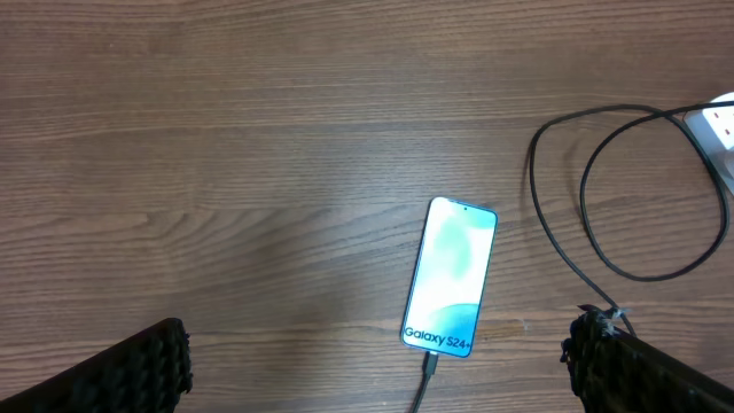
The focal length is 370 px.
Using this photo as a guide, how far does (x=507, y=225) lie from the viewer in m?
0.41

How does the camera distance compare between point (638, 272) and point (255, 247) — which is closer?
point (255, 247)

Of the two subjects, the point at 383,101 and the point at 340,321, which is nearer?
the point at 340,321

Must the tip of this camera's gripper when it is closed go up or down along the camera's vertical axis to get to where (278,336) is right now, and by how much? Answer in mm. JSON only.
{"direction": "down", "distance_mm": 98}

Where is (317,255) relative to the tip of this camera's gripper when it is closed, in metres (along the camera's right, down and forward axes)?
(-0.052, 0.016, 0.295)

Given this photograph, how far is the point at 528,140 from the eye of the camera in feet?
1.40

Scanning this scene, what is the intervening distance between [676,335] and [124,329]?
0.59 metres

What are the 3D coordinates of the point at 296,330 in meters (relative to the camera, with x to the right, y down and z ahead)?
(-0.073, 0.126, 0.380)

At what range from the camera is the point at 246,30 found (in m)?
0.41

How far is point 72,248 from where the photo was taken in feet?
1.21

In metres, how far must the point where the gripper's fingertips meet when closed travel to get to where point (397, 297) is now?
0.31

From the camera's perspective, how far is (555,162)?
16.78 inches

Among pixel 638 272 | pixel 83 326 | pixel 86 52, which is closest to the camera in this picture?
pixel 83 326

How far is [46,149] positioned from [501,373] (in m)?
0.53

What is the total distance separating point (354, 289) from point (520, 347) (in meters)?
0.19

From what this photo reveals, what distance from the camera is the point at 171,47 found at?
400 millimetres

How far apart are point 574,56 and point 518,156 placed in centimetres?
14.6

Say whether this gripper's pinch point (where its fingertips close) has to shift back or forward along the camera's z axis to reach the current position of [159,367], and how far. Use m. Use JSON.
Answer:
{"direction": "back", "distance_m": 0.024}

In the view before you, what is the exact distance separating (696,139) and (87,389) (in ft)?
1.95

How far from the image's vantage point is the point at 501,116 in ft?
1.40

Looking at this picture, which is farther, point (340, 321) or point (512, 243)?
point (512, 243)

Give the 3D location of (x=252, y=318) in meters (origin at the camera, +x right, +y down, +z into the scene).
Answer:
(-0.117, 0.113, 0.377)

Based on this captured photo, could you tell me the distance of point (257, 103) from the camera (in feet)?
1.32

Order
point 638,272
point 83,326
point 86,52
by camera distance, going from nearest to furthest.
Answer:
point 83,326 → point 86,52 → point 638,272

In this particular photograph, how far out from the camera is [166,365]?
0.244 feet

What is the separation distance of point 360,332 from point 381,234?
0.339 ft

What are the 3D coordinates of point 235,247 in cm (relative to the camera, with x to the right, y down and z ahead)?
(-13.6, 4.1, 38.3)
